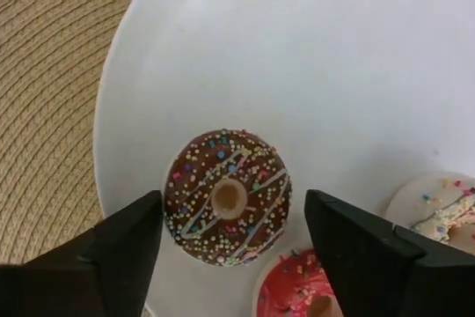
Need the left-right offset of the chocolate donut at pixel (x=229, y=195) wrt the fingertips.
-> left 0.006 m
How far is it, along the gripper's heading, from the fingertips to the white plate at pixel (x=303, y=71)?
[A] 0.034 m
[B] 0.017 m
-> A
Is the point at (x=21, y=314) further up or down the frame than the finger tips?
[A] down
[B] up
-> A
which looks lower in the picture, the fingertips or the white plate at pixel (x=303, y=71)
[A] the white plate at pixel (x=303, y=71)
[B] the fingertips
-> B
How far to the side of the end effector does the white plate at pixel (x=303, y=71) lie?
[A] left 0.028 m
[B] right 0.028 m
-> B
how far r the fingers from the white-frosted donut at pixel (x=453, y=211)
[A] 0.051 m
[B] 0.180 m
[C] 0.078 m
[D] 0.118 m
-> C
